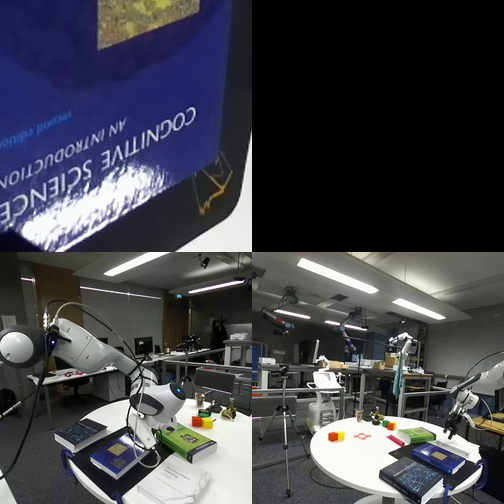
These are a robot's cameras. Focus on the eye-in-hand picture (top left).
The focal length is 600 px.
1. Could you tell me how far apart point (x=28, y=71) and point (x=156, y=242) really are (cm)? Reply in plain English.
Estimated: 23.0 centimetres.
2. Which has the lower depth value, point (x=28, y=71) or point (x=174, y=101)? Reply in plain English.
Going with point (x=28, y=71).
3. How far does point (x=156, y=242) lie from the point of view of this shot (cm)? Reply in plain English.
Depth: 44.1 centimetres.
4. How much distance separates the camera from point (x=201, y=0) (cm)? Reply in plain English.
31.7 centimetres, roughly.
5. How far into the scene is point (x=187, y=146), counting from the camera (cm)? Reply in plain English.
35.7 centimetres.
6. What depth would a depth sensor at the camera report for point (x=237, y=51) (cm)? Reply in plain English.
Close to 43.0 centimetres.
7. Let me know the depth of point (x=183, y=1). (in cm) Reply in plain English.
Maybe 30.5 centimetres.
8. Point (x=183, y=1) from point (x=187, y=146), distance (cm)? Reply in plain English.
Best guess: 9.0 centimetres.
